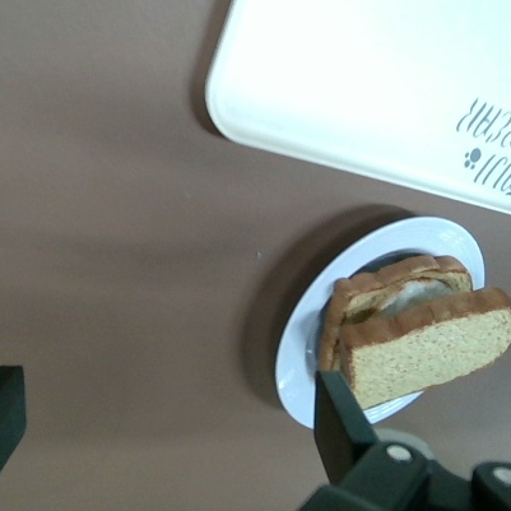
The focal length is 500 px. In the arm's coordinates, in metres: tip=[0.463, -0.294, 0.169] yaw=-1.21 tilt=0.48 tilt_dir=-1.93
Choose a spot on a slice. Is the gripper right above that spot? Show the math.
Slice: pixel (414, 280)
Spot straight below the gripper: (82, 210)
Error right in the image ≈ 0.246 m
Error up in the image ≈ -0.087 m
Image right, in the arm's axes = (cos(yaw), sin(yaw)) = (cos(-1.21), sin(-1.21)) = (0.353, -0.936)
Image up, in the arm's axes = (-sin(yaw), cos(yaw)) = (0.936, 0.353)
Move = error right × image right + error up × image up = 0.246 × (0.353, -0.936) + (-0.087) × (0.936, 0.353) = (0.005, -0.261) m
New position = tip + move = (0.463, -0.294) + (0.005, -0.261) = (0.468, -0.555) m
Length of the move = √(0.005² + (-0.261)²) = 0.261 m
Lined up (within 0.02 m)? 0.261 ≥ 0.02, so no
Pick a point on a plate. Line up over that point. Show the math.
Plate: pixel (414, 236)
Spot straight below the gripper: (82, 210)
Error right in the image ≈ 0.253 m
Error up in the image ≈ -0.055 m
Image right, in the arm's axes = (cos(yaw), sin(yaw)) = (cos(-1.21), sin(-1.21)) = (0.353, -0.936)
Image up, in the arm's axes = (-sin(yaw), cos(yaw)) = (0.936, 0.353)
Move = error right × image right + error up × image up = 0.253 × (0.353, -0.936) + (-0.055) × (0.936, 0.353) = (0.038, -0.256) m
New position = tip + move = (0.463, -0.294) + (0.038, -0.256) = (0.501, -0.550) m
Length of the move = √(0.038² + (-0.256)²) = 0.259 m
Lined up before moving (within 0.02 m)? 0.259 ≥ 0.02, so no
